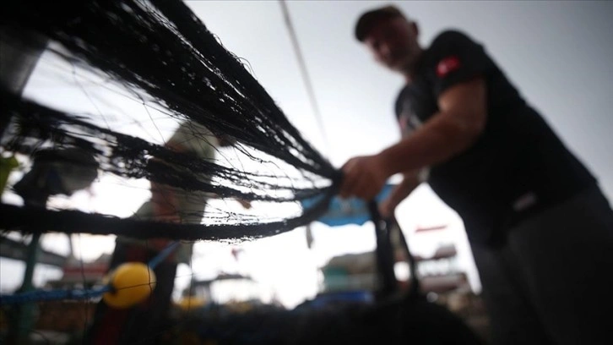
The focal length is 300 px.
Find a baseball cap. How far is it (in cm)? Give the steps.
Pixel: (374, 19)
Endpoints: (355, 30), (396, 7)
Size in pixels = sqrt((396 - 355)^2 + (30 - 7)^2) = 47 px
True size: about 21.1 cm
Depth = focal length * true size / size in pixels = 300 * 21.1 / 47 = 134.7 cm
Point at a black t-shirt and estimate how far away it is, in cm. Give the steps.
Pixel: (498, 152)
Endpoints: (427, 49), (535, 211)
Size in pixels = sqrt((535 - 427)^2 + (211 - 49)^2) = 195 px
True size: about 62.7 cm
Depth = focal length * true size / size in pixels = 300 * 62.7 / 195 = 96.5 cm
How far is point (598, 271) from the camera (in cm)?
74.1
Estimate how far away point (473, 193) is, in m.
1.02
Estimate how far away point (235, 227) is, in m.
0.61
